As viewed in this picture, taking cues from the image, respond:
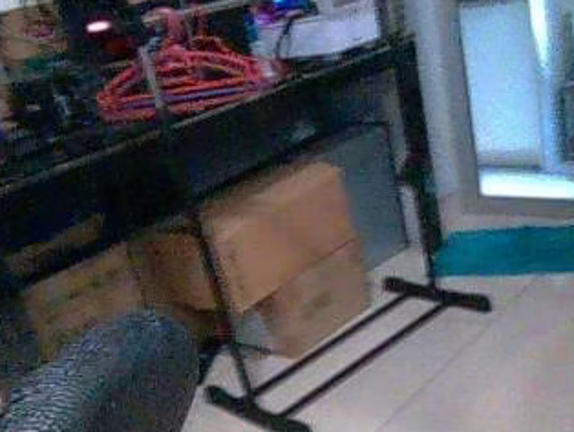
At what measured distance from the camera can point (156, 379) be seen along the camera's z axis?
87 mm

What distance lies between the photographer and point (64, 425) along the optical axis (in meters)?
0.069

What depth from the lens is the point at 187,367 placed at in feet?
0.333

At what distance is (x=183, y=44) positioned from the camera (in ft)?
4.816

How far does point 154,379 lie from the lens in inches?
3.43
